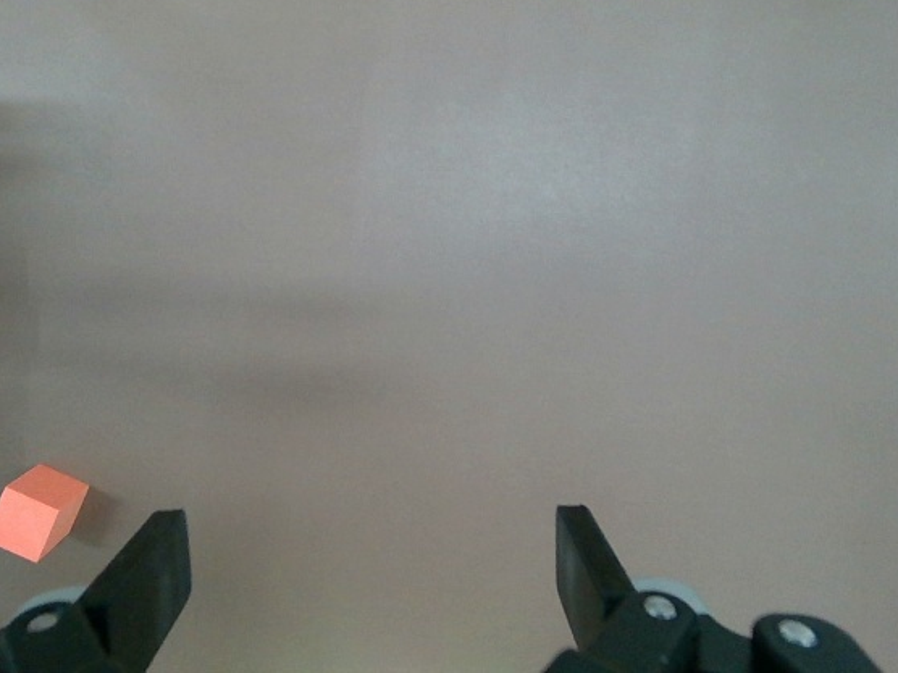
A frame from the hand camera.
Do you think the orange cube located at 41,504 is too wide for the gripper fingers if they open to 40 millimeters? Yes
Which lateral direction should the orange cube located at 41,504 be displaced in so that it is horizontally centred in the frame, the camera remaining stationary? Right
